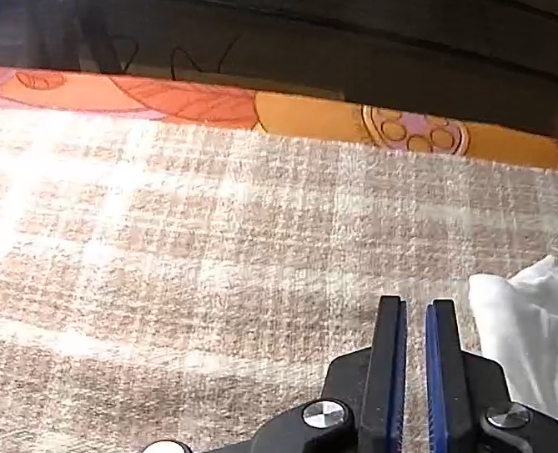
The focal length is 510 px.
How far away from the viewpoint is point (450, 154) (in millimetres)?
219

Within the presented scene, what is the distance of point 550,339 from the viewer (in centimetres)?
16.6

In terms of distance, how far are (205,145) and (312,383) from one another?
4.11 inches

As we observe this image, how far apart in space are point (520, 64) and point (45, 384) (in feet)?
2.884

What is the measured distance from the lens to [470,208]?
0.662 feet

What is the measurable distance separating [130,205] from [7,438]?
3.81 inches

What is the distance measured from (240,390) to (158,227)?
0.219 ft

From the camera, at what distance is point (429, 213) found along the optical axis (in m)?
0.199

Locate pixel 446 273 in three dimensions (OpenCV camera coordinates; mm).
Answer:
(61, 18, 183)

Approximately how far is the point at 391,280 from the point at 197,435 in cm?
8.7

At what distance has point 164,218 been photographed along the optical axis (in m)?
0.188

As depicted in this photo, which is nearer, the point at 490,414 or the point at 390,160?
the point at 490,414

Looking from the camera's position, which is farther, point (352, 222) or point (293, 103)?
point (293, 103)

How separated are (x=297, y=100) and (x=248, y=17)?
591 mm

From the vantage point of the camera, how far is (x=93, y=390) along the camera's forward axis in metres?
0.151

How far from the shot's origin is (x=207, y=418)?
14.9 centimetres

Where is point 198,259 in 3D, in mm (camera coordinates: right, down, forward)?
(-29, 12, 180)

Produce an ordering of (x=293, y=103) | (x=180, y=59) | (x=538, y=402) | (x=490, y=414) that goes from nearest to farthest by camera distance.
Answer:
(x=490, y=414), (x=538, y=402), (x=293, y=103), (x=180, y=59)

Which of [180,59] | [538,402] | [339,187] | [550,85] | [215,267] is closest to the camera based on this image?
[538,402]

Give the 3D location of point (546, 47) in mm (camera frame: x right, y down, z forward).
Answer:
(501, -344, 844)

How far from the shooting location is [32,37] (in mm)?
240

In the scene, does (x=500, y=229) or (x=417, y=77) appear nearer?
(x=500, y=229)

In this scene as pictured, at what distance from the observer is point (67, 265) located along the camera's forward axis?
0.572 ft
